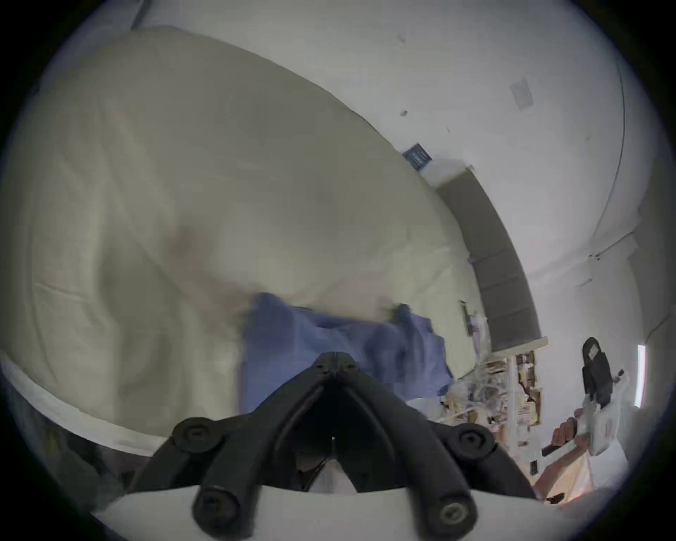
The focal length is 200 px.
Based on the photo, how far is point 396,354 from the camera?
10.80 inches

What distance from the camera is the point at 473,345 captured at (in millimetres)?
648

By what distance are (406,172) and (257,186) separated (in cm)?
85.4

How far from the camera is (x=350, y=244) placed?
1.105ft

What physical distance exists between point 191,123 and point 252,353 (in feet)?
1.12

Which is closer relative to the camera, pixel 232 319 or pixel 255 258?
pixel 232 319

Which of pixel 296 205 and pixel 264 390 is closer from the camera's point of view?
pixel 264 390

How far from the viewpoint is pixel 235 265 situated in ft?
0.64

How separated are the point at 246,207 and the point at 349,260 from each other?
17.4 cm

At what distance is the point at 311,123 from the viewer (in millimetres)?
436

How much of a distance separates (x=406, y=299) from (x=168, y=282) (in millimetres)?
400

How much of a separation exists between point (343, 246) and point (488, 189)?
1701 millimetres

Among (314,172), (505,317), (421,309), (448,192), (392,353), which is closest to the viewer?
(392,353)

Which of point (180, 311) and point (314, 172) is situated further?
point (314, 172)

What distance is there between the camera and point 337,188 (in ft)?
1.24

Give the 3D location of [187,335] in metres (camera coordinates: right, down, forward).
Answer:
(-0.134, 0.057, 0.139)

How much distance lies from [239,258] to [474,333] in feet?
2.90

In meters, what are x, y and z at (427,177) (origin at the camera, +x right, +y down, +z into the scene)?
(0.643, -0.677, 1.244)

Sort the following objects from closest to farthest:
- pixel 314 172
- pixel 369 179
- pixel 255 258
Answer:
pixel 255 258
pixel 314 172
pixel 369 179

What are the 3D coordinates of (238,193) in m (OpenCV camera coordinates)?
(-0.128, -0.100, 0.224)

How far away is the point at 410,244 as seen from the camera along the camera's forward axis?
517 millimetres

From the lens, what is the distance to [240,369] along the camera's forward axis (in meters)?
0.16

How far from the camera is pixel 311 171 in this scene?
13.48 inches
